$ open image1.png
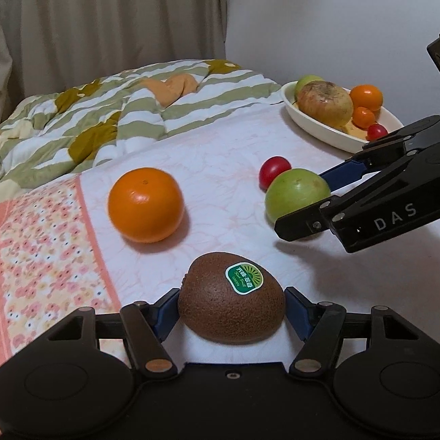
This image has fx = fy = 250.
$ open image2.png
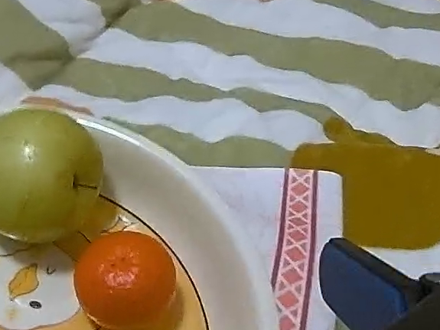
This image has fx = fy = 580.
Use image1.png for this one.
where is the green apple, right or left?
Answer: right
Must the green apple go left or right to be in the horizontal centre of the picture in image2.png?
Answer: right
